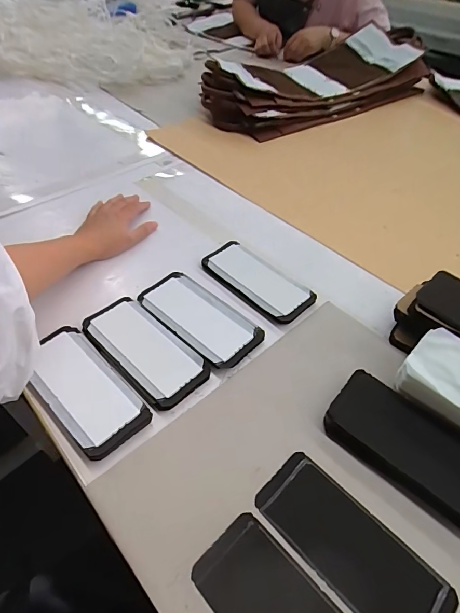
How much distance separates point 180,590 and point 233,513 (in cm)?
7.1

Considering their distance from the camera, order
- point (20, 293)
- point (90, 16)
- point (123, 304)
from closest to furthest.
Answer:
1. point (20, 293)
2. point (123, 304)
3. point (90, 16)

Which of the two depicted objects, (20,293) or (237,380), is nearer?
(20,293)

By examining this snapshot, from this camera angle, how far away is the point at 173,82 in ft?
3.323

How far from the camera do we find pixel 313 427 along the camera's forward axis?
393 millimetres

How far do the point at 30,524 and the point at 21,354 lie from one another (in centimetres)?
80.5

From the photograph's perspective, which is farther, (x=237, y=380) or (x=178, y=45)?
(x=178, y=45)

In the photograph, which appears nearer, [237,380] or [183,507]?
[183,507]

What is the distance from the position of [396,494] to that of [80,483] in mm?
295

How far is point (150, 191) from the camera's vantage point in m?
0.691

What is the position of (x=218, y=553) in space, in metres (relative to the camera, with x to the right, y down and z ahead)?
(-0.009, 0.208, 0.320)

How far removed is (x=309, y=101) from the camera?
838 millimetres

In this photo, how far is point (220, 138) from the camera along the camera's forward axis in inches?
33.06

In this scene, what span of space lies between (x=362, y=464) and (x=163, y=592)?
208 mm

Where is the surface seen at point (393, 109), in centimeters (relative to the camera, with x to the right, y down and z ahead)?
(38.1, -45.9, 88.5)

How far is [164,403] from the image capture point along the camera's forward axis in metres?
0.402

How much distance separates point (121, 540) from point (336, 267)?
428 millimetres

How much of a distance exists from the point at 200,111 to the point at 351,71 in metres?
0.393

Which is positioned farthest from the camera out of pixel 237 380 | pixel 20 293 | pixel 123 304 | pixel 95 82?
pixel 95 82

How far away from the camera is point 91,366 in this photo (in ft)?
1.429

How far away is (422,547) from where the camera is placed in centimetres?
32.7

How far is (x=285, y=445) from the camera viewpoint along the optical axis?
1.252 ft

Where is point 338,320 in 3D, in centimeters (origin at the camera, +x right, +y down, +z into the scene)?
(14.1, 1.8, 49.6)
